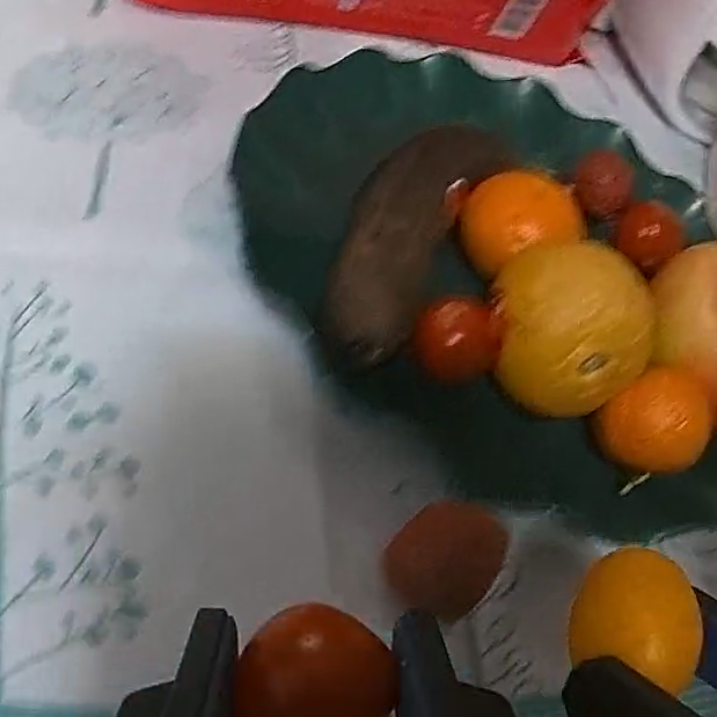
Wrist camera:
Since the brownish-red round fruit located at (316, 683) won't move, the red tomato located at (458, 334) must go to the left in the image to meet it.
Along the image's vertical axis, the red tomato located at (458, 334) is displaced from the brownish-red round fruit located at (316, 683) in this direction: up.
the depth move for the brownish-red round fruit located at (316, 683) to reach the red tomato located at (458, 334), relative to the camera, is farther
